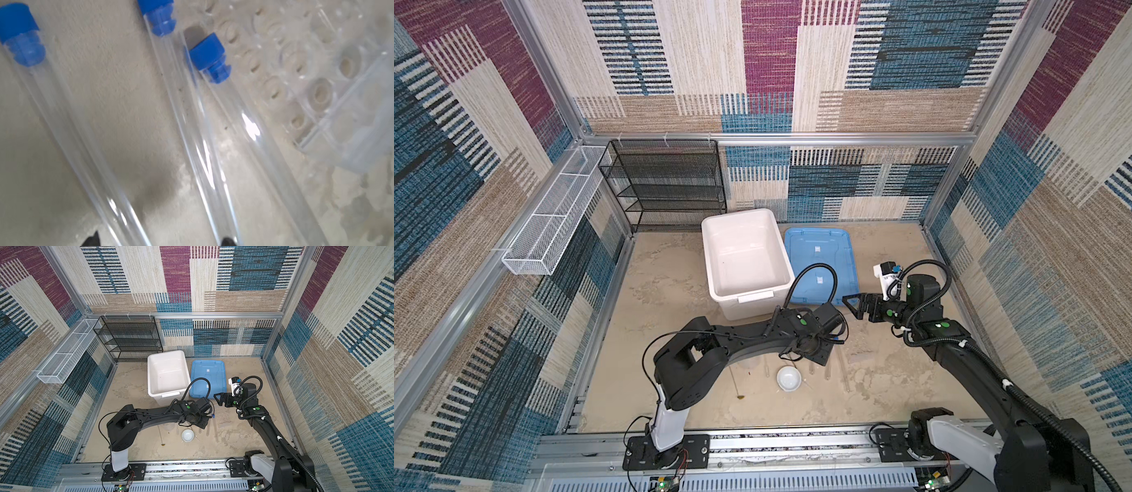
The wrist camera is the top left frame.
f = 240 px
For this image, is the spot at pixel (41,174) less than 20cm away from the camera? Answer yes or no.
yes

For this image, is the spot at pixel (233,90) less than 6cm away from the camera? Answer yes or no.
no

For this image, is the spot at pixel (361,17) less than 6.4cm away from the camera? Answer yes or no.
no

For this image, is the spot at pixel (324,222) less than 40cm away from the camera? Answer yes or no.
yes

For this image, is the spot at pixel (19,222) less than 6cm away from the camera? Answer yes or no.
no

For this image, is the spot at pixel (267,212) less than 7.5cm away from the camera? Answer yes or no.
no

